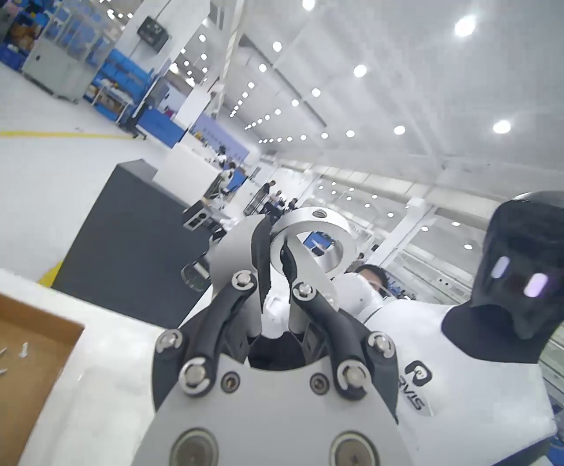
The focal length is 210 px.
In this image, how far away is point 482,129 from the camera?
3.253 m

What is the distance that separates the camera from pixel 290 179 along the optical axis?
23.987ft

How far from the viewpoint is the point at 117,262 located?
3.708 feet

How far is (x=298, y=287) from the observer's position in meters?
0.091

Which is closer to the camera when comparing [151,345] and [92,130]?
[151,345]

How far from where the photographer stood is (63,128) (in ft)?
10.210

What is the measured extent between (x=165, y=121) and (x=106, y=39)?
1973 mm

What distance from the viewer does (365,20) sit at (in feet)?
10.154

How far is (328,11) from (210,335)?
5.172 m

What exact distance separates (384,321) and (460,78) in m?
4.369

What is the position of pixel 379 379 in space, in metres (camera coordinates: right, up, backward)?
(0.032, -0.044, -0.062)

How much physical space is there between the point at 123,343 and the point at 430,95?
506.2cm

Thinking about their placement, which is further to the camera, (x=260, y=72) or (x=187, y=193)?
(x=260, y=72)

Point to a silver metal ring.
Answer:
(324, 246)

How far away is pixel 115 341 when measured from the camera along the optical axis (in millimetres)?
528

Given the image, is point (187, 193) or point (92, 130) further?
point (92, 130)

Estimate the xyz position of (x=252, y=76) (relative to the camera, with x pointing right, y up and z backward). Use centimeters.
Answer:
(-70.6, 496.0, -635.5)

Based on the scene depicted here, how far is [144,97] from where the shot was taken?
4875 millimetres
